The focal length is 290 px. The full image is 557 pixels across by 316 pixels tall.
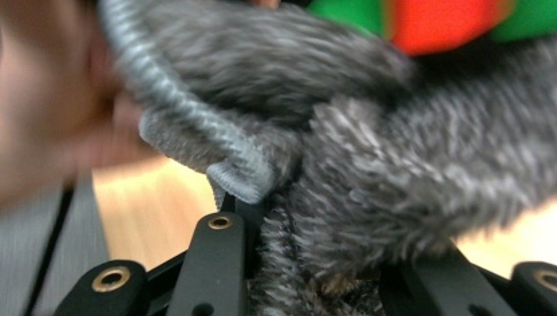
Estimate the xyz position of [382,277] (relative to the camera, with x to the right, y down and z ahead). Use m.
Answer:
(0.025, 0.029, 0.069)

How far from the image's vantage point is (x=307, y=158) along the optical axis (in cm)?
6.9

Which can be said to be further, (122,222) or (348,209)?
(122,222)

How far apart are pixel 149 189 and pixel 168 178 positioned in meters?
0.021

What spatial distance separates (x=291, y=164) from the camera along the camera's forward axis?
72 mm

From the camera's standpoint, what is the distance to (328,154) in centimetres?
6.3

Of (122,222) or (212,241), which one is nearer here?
(212,241)

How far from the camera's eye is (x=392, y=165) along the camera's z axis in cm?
5.6

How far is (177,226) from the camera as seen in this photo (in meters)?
0.253

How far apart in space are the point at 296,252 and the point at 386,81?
0.045 meters

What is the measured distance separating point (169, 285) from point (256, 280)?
0.021 m

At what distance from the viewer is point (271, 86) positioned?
0.069 meters

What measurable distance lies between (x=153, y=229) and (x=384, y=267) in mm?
231

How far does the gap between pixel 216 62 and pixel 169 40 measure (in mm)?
12

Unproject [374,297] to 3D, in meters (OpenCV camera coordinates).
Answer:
(0.025, 0.036, 0.074)

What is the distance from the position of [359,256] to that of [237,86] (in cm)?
4.8

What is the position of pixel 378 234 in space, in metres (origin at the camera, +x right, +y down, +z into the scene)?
(0.021, 0.016, 0.061)

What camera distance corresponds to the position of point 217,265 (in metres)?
0.057

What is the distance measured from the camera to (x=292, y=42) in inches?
2.59

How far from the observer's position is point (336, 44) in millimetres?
64
